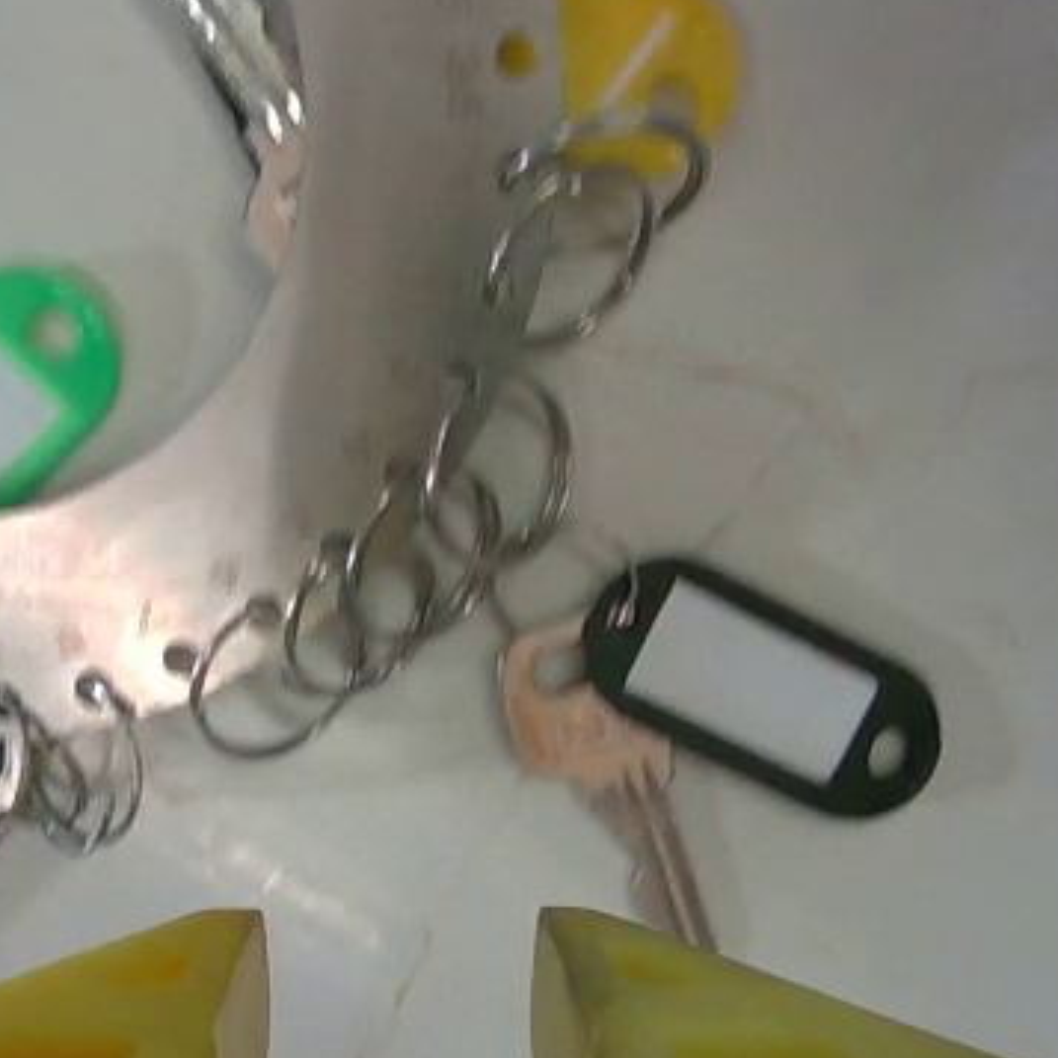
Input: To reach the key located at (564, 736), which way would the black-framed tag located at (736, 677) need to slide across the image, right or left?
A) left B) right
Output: A
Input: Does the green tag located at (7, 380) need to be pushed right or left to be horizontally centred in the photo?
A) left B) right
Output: B
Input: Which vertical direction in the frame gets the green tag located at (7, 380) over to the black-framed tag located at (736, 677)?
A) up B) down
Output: B
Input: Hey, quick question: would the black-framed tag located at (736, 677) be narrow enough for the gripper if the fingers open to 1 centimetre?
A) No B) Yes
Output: A
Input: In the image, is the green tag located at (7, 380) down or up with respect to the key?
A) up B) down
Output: A
